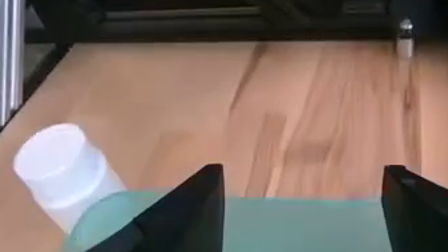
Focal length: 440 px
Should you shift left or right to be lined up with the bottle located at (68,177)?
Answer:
Left.
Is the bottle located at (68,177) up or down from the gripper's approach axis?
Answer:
Down.
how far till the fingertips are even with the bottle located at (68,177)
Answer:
87 millimetres.
